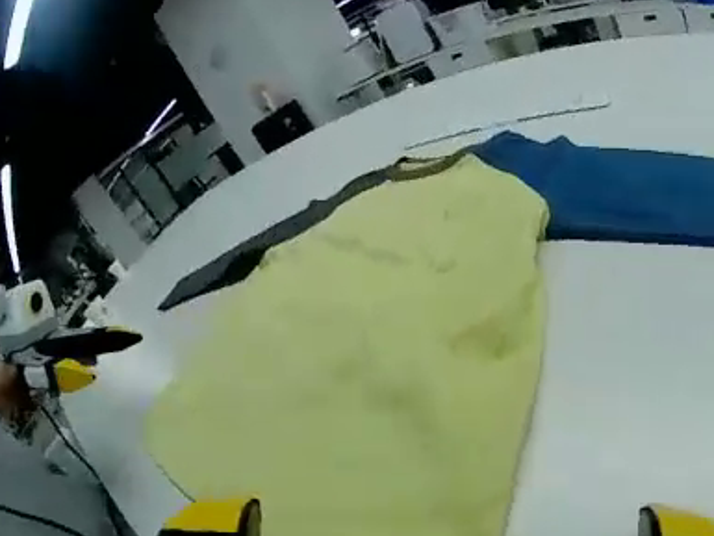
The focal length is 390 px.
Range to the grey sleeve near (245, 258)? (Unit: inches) 19.3 inches.
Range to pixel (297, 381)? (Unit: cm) Depth: 25.1 centimetres.
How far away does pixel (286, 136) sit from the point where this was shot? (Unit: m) Pixel (286, 136) sits about 2.690 metres away.
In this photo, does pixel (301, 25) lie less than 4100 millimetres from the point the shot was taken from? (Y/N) Y.
